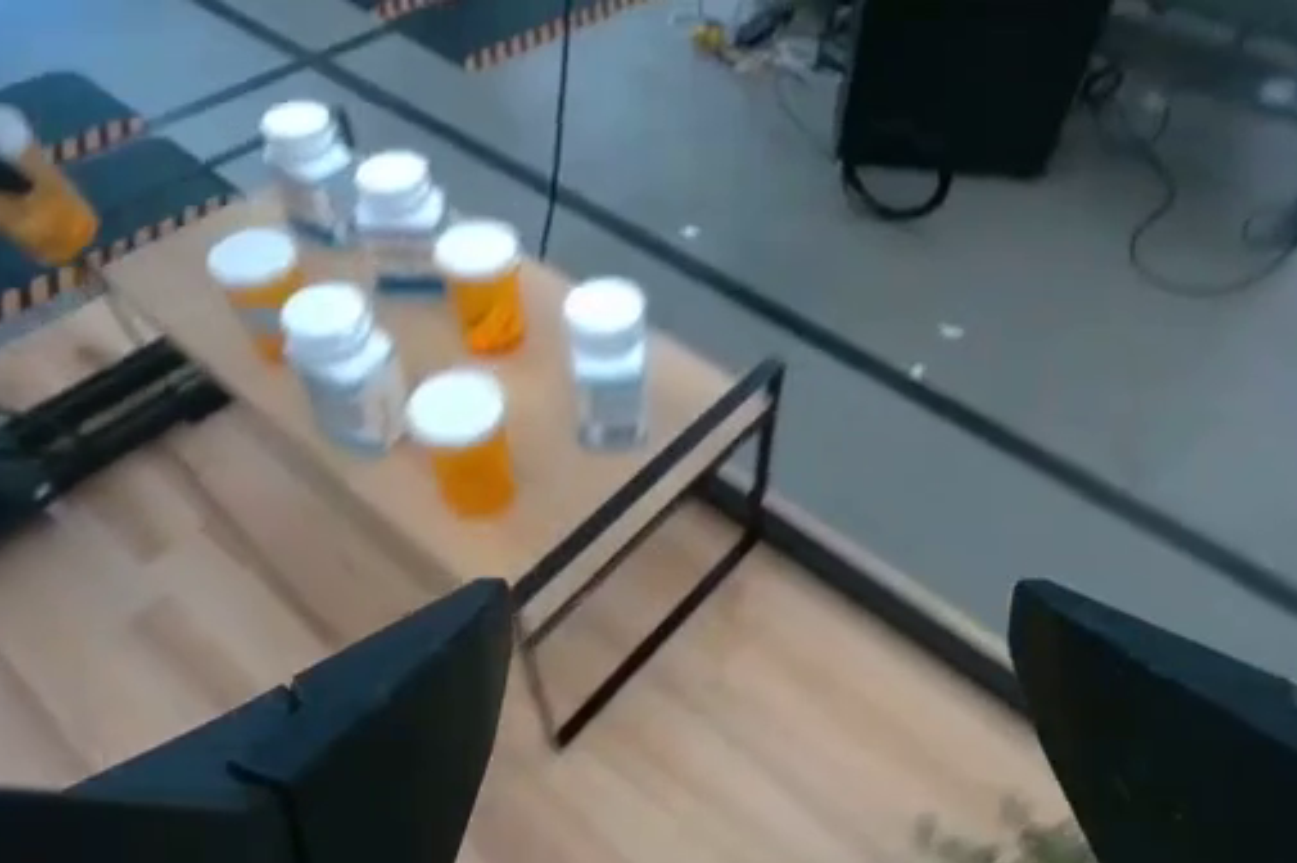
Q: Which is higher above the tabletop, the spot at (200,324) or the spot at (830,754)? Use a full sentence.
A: Of the spot at (200,324) and the spot at (830,754), the spot at (200,324) is higher.
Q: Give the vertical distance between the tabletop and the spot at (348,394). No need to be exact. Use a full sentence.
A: Measured up from the tabletop, the spot at (348,394) is at 19 cm.
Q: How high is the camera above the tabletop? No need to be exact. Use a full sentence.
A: The camera is 51 cm above the tabletop.
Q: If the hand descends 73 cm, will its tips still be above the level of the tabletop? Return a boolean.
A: false
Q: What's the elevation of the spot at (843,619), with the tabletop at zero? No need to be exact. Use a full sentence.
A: The spot at (843,619) is 0 cm above the tabletop.
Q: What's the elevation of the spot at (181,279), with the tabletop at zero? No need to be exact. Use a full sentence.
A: Measured up from the tabletop, the spot at (181,279) is at 14 cm.
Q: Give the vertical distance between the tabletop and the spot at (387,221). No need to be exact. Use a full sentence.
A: Relative to the tabletop, the height of the spot at (387,221) is 20 cm.
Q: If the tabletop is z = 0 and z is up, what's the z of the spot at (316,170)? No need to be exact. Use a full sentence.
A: Relative to the tabletop, the height of the spot at (316,170) is 20 cm.
